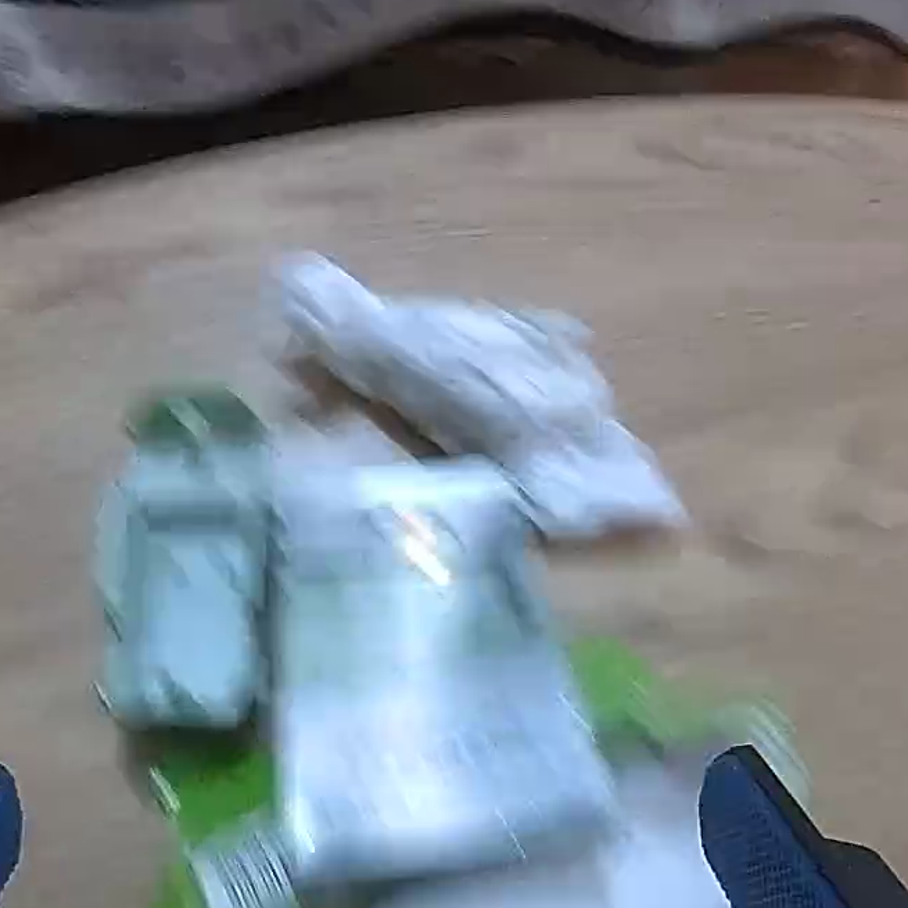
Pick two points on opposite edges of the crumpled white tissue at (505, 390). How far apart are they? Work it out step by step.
True size: about 12.1 cm
Opposite edges: (311, 255), (683, 514)
Size in pixels = sqrt((683 - 311)^2 + (514 - 255)^2) = 453 px
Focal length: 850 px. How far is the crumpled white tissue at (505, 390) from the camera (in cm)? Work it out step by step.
Depth = focal length * true size / size in pixels = 850 * 12.1 / 453 = 22.7 cm
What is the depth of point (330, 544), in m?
0.18
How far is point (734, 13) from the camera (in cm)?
63.8
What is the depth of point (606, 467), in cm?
21.1
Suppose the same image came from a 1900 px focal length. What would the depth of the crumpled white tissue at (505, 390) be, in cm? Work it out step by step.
Depth = focal length * true size / size in pixels = 1900 * 12.1 / 453 = 50.8 cm
